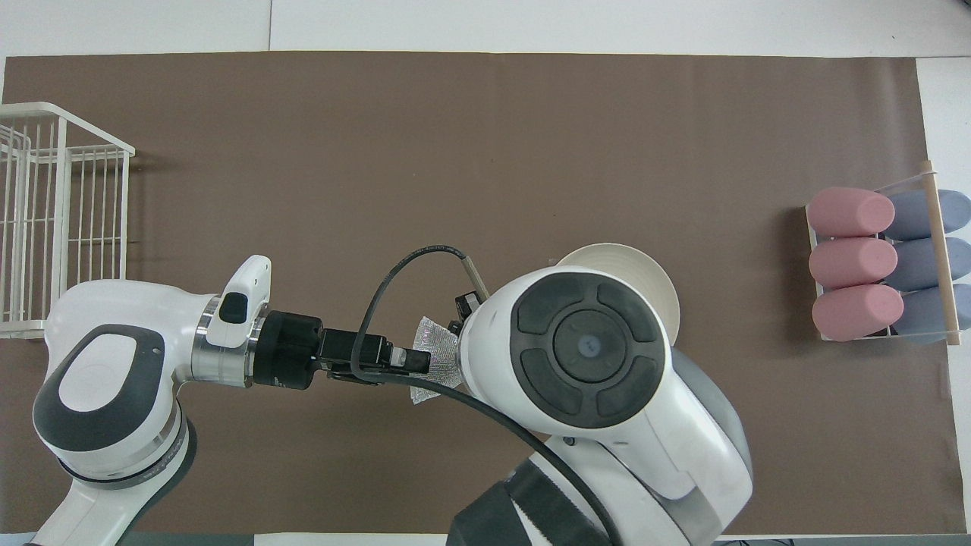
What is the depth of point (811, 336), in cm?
84.3
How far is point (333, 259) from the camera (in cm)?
86.4
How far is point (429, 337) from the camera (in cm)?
55.3
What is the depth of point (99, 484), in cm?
45.8
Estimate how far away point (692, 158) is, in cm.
88.1
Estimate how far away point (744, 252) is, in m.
0.857
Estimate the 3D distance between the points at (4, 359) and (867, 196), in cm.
133.5
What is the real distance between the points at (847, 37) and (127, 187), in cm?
125.9
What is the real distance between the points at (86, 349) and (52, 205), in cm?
41.4
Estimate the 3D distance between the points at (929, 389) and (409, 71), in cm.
100.2
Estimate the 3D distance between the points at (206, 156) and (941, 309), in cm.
113.6
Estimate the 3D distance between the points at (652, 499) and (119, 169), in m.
0.968
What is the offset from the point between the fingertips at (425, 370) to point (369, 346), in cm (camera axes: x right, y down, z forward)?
-4.9, -3.1, -4.5
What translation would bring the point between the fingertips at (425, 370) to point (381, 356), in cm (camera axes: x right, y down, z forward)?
-3.2, -2.7, -7.3
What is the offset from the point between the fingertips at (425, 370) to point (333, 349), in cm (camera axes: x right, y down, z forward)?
-7.5, -3.3, -7.8
